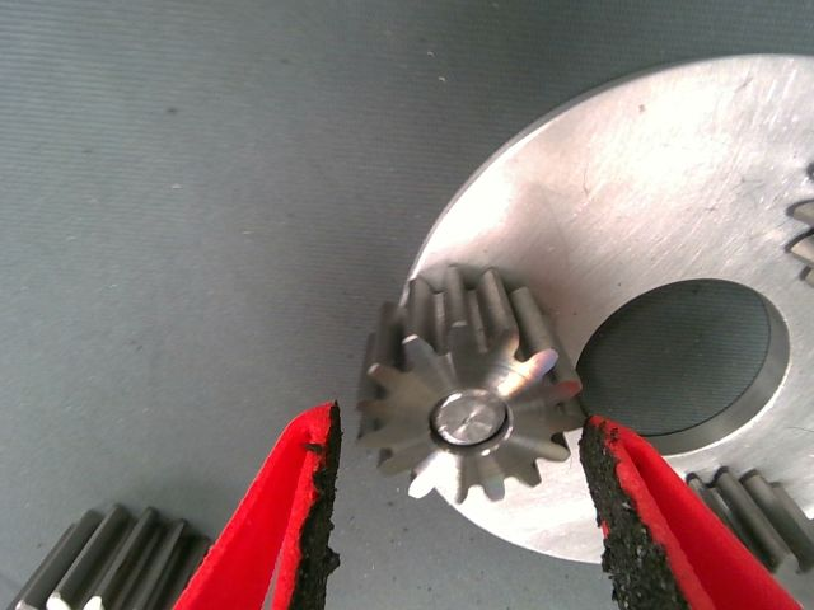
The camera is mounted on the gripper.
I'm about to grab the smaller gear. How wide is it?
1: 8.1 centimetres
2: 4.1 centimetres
2
